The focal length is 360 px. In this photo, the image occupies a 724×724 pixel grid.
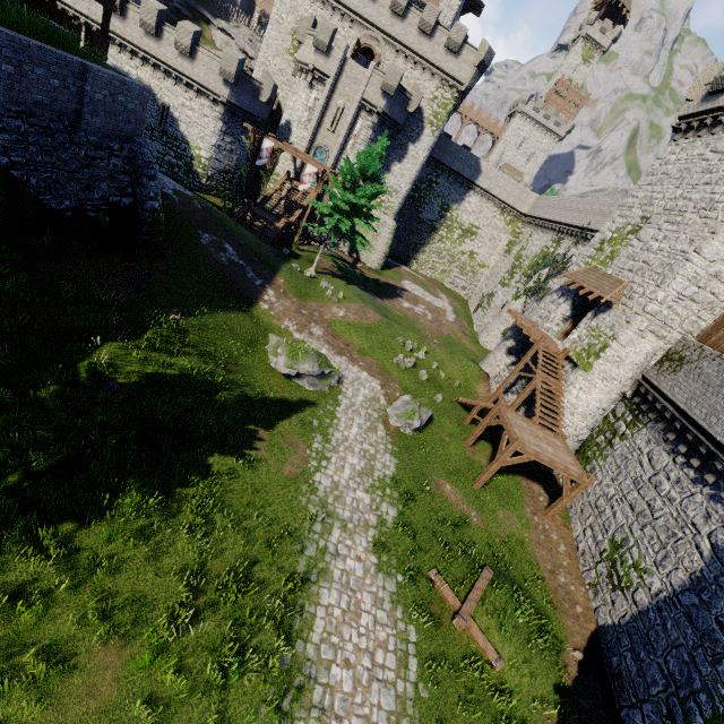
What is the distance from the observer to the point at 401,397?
68.7ft

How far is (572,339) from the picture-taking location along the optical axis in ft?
71.7

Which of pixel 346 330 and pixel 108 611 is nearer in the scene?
pixel 108 611

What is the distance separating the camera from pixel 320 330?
22984 mm

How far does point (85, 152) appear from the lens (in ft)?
43.6

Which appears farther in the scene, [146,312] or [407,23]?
[407,23]

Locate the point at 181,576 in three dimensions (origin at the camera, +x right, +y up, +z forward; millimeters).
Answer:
(-4291, -5098, 8609)

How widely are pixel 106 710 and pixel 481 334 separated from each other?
3821cm

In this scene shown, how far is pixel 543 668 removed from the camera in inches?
437

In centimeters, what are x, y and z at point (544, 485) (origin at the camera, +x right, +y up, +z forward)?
(984, -667, 1950)

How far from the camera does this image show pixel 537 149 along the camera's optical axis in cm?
7375

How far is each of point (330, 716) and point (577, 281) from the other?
24522 mm

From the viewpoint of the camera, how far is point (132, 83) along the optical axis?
13.9 m

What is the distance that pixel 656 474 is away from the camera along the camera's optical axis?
49.3 feet

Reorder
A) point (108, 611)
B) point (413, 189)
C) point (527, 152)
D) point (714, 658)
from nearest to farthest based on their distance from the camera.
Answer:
point (108, 611) → point (714, 658) → point (413, 189) → point (527, 152)

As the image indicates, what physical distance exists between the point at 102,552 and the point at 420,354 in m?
20.8

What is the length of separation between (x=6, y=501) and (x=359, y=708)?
9.22 meters

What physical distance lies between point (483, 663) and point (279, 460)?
8627 millimetres

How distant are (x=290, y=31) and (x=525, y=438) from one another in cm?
4290

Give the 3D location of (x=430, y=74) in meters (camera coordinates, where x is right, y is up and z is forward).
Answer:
(6.76, 28.43, 35.75)

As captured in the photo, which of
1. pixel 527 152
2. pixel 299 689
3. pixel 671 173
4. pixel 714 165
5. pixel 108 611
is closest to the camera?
pixel 108 611

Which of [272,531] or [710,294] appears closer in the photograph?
[272,531]

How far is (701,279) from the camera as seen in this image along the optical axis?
1691cm
